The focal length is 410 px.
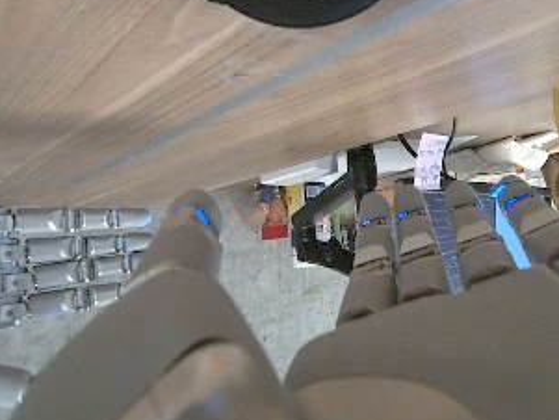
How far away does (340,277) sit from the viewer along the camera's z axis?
144.6cm

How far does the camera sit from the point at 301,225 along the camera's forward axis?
834mm

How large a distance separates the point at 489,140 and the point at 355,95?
613 millimetres

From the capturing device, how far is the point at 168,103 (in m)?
0.371

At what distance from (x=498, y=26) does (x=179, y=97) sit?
25.8 cm

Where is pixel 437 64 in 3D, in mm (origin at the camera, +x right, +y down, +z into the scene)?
(135, -114, 333)

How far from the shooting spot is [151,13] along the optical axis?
24.0 cm

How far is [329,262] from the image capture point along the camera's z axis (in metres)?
0.844

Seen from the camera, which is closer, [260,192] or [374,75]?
[374,75]

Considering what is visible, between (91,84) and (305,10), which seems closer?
(305,10)

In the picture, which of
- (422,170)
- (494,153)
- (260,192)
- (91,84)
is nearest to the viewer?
(91,84)

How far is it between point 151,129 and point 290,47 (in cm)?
20.7

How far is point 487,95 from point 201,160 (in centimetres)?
37.6

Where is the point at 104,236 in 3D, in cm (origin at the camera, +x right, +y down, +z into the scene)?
(-13.9, 1.9, 35.5)

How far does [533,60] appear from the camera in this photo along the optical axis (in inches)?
13.35

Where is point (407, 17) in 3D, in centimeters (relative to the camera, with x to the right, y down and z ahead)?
(8.5, -11.6, 25.9)

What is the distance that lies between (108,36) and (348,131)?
1.032 ft

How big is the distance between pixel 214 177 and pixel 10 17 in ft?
1.583

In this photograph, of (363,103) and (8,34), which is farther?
(363,103)

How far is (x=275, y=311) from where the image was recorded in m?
1.216

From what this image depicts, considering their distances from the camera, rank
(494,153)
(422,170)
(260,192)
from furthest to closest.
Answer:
(260,192) → (494,153) → (422,170)

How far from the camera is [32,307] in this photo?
339 mm

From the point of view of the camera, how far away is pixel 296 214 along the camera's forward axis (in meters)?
0.837
